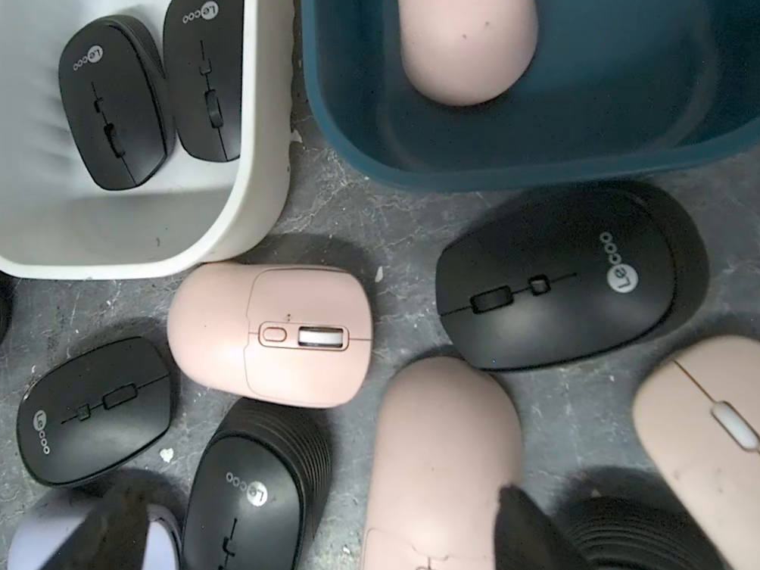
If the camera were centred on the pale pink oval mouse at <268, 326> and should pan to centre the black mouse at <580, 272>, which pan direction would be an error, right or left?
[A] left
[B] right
[A] left
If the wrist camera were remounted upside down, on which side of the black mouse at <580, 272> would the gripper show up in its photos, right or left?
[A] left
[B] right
[B] right
